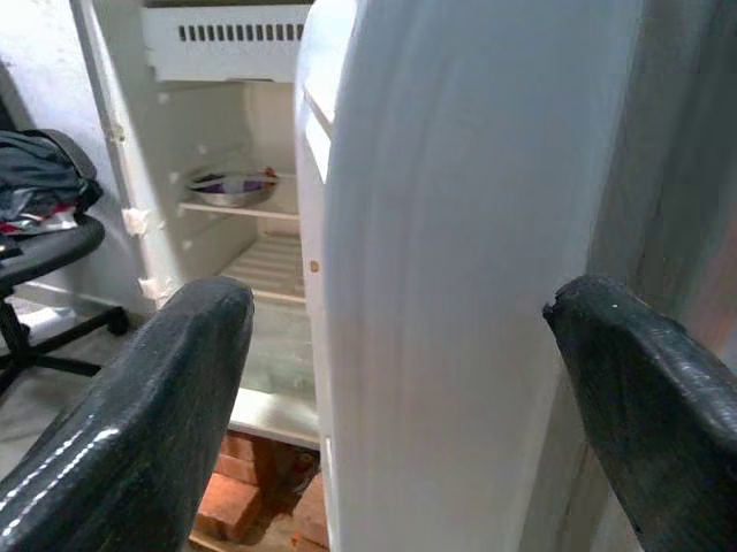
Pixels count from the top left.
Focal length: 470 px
Is the spot at pixel 633,167 less than 5.3 cm from the camera?

No.

Is the spot at pixel 373,150 less than 22 cm from the camera?

Yes.

Is the spot at pixel 446,327 less than 7.9 cm from the camera?

No.

Is the spot at pixel 580,181 less than 20 cm from the camera?

Yes.

